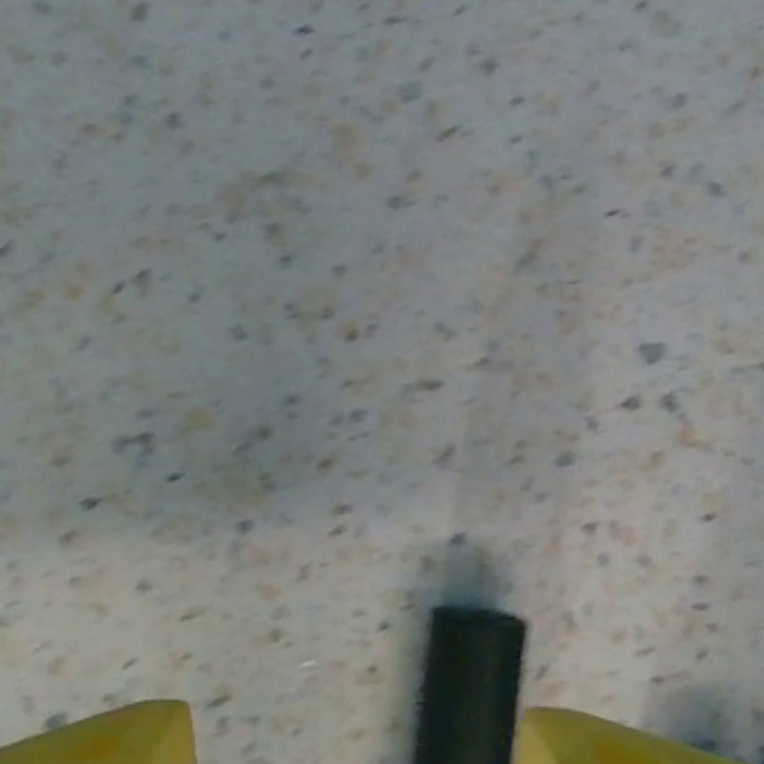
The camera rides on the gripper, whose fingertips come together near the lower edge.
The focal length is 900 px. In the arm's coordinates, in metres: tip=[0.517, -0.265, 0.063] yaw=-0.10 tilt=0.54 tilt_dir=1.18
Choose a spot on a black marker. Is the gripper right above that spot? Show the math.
Black marker: pixel (471, 673)
Spot straight below the gripper: (305, 658)
Error right in the picture ≈ 0.023 m
Error up in the picture ≈ -0.001 m
Picture right, in the arm's axes = (cos(yaw), sin(yaw)) = (cos(-0.10), sin(-0.10)) = (0.995, -0.100)
Picture up, in the arm's axes = (-sin(yaw), cos(yaw)) = (0.100, 0.995)
Move = error right · picture right + error up · picture up = 0.023 · (0.995, -0.100) + (-0.001) · (0.100, 0.995) = (0.023, -0.003) m
New position = tip + move = (0.517, -0.265) + (0.023, -0.003) = (0.540, -0.268) m
Distance to move = √(0.023² + (-0.003)²) = 0.023 m
Lined up (within 0.02 m)? 0.023 ≥ 0.02, so no
